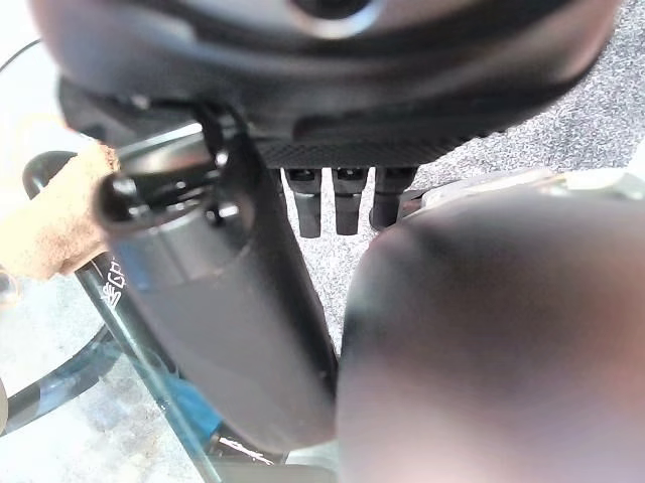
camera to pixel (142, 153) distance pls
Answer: Roughly 2.0 inches from the viewpoint.
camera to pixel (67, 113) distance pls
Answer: Roughly 1.9 inches from the viewpoint.
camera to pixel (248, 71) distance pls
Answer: Roughly 1.7 inches from the viewpoint.
